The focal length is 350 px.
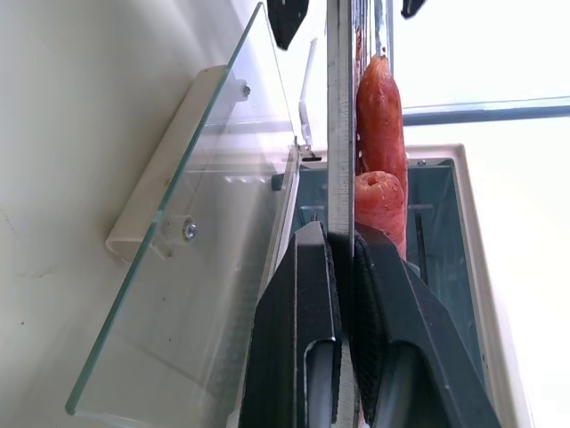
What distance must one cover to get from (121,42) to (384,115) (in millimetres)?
147

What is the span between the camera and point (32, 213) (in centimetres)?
13.1

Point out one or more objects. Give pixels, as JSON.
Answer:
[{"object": "door", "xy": [204, 223]}]

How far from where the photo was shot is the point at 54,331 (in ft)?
0.45

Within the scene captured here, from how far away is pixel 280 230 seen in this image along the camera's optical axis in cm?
28.2

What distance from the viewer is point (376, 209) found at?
0.334 ft

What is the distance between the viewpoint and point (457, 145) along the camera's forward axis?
284 mm

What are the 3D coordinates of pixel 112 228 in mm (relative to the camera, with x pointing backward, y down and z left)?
(-170, 7, 82)

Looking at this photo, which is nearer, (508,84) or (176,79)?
(176,79)

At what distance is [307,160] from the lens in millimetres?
337

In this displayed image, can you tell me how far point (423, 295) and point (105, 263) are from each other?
14.8 cm

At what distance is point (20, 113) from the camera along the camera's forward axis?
128 mm

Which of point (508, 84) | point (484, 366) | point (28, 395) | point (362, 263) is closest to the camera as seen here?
point (362, 263)

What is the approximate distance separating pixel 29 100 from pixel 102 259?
2.86 inches

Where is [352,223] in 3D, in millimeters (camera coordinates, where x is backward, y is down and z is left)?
(-78, 2, -16)

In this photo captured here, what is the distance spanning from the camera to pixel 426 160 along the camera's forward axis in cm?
29.5
